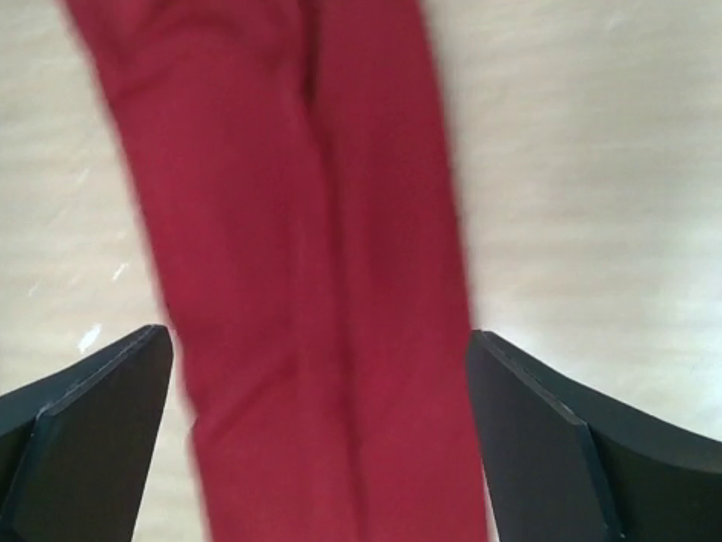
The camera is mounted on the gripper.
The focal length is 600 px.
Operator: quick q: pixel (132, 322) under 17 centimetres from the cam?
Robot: no
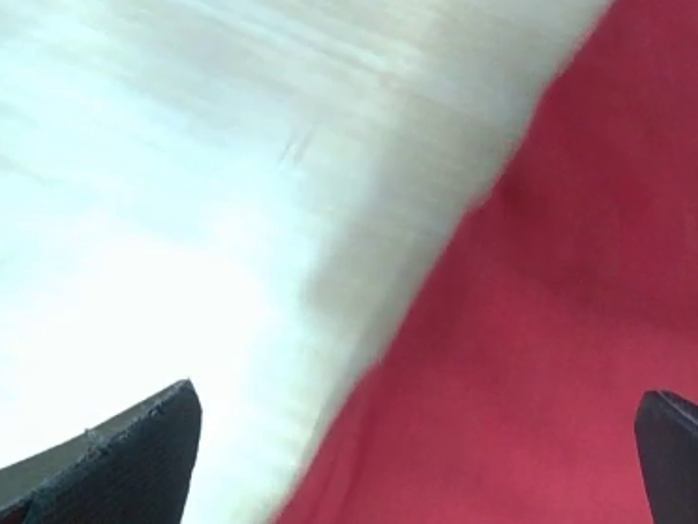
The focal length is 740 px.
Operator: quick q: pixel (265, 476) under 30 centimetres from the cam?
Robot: yes
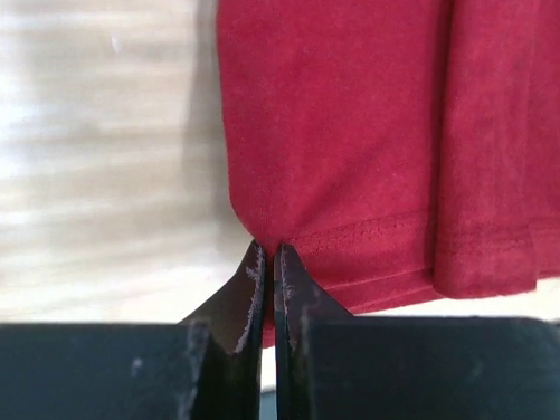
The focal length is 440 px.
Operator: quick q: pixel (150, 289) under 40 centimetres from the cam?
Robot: yes
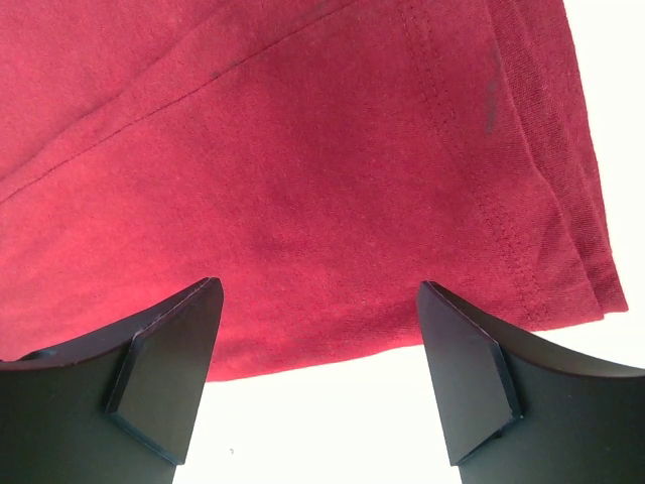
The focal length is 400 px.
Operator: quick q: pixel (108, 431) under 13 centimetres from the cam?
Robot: yes
